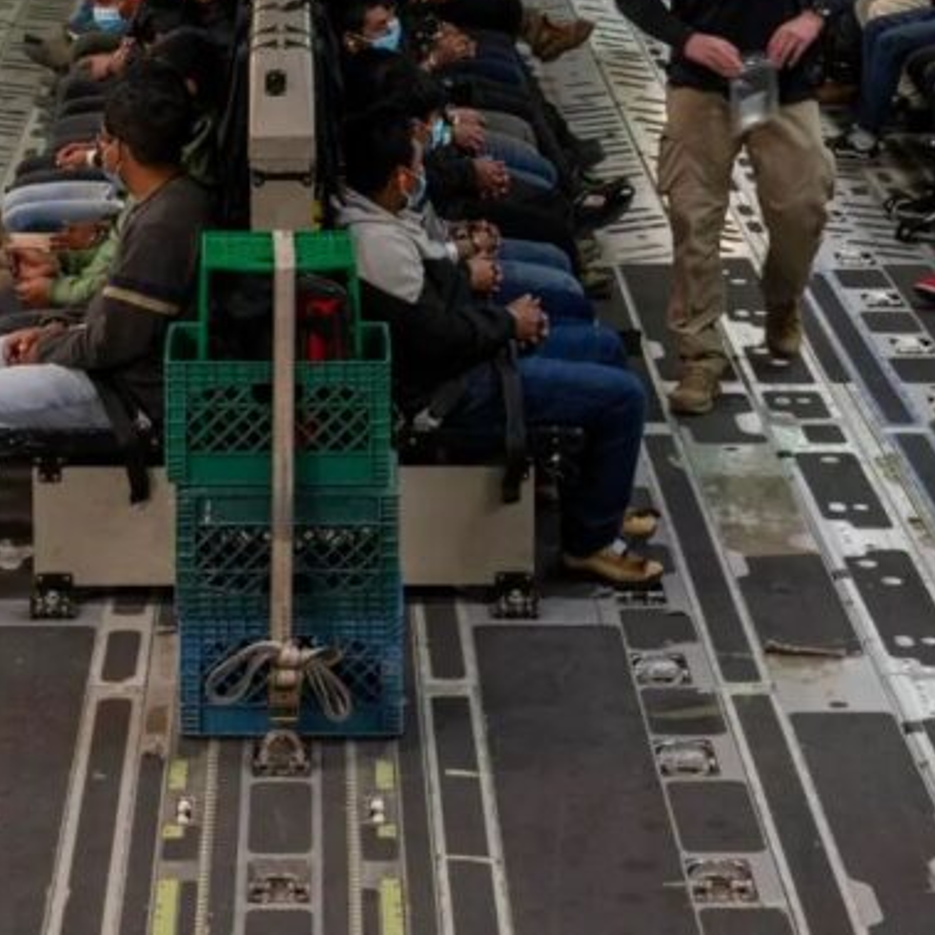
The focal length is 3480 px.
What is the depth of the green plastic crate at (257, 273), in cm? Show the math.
Opposite edges: (199, 274), (354, 272)
True size: about 36.3 cm
Size in pixels = sqrt((354 - 199)^2 + (274 - 272)^2) = 155 px
Distance = focal length * true size / size in pixels = 3480 * 36.3 / 155 = 815.0 cm
